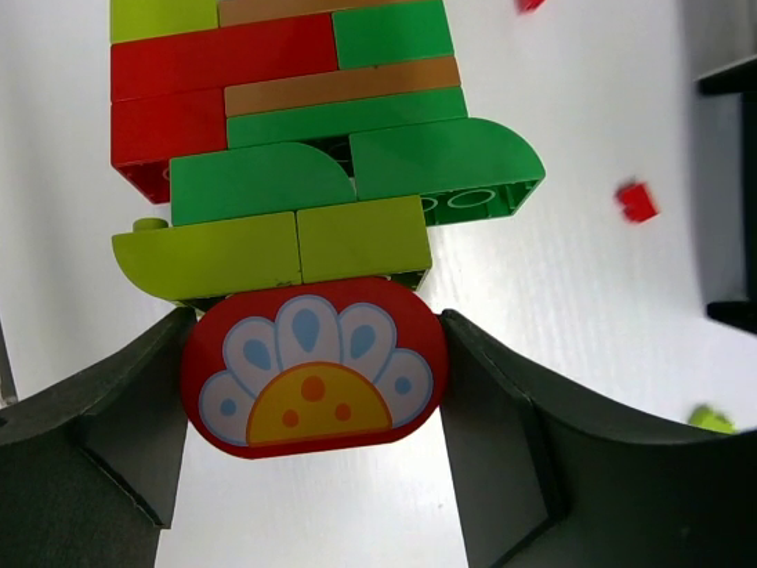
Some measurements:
[request] please estimate depth for the green curved brick near (x=279, y=177)
(A) 0.067 m
(B) 0.033 m
(C) 0.137 m
[reply] (C)
[request] In this picture, how far from the camera is the yellow-green brick near (x=147, y=8)?
(A) 0.153 m
(B) 0.293 m
(C) 0.559 m
[reply] (A)
[request] What's your best estimate of how long the green curved brick near (x=279, y=177) is?
(A) 0.014 m
(B) 0.043 m
(C) 0.025 m
[reply] (B)
